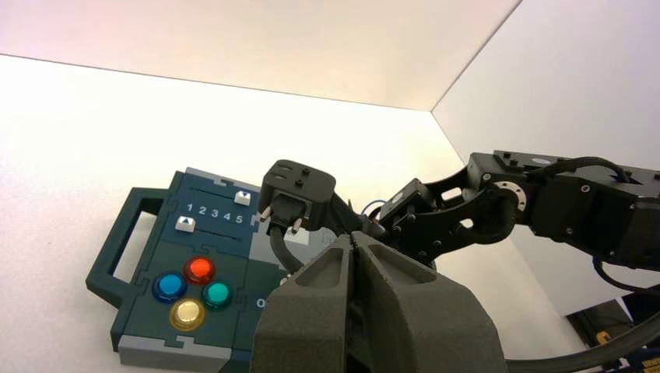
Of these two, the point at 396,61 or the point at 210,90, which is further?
the point at 396,61

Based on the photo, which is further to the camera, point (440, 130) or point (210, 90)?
point (440, 130)

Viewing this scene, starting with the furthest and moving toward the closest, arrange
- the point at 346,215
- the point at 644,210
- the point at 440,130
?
the point at 440,130
the point at 346,215
the point at 644,210

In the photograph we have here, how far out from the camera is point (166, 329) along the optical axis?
1.039ft

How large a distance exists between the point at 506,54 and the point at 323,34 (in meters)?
0.442

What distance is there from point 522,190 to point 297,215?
0.434 feet

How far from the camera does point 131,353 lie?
31.4 cm

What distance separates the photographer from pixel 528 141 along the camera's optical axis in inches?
29.33

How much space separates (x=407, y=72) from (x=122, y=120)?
62.4cm

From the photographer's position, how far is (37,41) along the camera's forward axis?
51.4 cm

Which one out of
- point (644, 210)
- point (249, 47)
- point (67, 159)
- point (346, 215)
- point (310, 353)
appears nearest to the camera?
point (310, 353)

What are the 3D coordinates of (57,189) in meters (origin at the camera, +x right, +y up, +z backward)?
(-0.351, -0.001, -0.432)

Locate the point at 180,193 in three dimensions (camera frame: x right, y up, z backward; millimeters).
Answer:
(-179, -5, -405)

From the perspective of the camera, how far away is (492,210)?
19.9 cm

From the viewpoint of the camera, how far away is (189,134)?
57.5 centimetres

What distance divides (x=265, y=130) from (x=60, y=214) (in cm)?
35.2

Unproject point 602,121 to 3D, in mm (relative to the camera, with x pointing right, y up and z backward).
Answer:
(510, 127, -624)

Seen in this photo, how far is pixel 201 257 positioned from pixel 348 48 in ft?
1.767

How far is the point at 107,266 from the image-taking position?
1.070ft

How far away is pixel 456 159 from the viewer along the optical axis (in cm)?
89.8

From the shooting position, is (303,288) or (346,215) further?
(346,215)

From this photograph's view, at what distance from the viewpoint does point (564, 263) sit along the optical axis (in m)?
0.692

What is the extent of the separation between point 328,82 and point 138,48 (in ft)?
1.250
